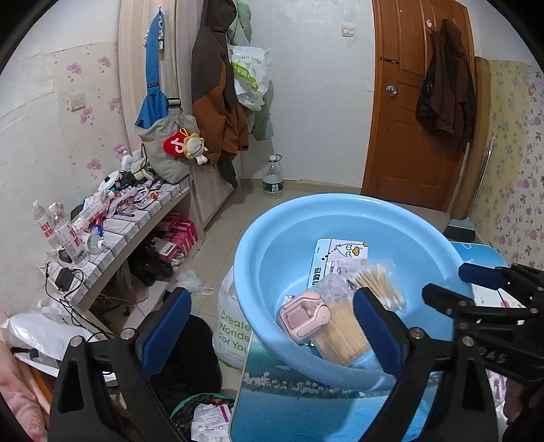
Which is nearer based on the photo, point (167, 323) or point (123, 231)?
point (167, 323)

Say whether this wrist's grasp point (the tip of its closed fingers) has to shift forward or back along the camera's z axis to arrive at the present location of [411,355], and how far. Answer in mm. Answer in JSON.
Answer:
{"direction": "back", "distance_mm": 76}

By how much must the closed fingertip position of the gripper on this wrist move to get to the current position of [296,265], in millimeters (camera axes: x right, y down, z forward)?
(35, 13, 155)

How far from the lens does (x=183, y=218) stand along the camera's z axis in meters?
1.098

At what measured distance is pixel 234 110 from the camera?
0.859 m

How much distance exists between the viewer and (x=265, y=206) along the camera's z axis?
1.540m

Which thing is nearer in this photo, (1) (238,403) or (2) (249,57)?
(1) (238,403)

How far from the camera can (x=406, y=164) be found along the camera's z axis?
134.0 centimetres

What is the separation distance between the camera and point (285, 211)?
0.882 ft

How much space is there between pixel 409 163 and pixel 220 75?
145.6 centimetres

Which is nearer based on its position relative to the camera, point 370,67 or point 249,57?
point 249,57

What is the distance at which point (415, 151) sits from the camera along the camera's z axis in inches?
49.49

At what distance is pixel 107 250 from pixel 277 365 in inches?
25.55

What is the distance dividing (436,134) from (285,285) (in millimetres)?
1693

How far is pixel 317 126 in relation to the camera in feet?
4.514

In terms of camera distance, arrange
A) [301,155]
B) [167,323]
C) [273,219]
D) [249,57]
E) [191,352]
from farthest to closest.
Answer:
1. [301,155]
2. [249,57]
3. [191,352]
4. [273,219]
5. [167,323]

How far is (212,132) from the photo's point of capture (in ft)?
2.798

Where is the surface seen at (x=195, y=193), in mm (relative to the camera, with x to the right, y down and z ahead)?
(-402, -192, 1048)

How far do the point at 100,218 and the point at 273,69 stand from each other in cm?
140.4

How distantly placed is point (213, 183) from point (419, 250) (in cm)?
117.7

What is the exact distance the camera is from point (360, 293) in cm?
10.2

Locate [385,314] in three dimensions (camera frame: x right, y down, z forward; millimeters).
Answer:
(52, 39, 80)

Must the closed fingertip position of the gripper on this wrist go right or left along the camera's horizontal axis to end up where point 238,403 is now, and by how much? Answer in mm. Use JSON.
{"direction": "left", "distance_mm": 33}

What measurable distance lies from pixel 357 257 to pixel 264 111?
1192mm

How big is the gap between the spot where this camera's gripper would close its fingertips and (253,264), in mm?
75

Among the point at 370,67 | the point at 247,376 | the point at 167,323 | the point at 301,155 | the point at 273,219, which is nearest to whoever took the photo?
the point at 167,323

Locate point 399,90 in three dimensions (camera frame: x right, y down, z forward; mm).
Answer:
(909, -992, 1029)
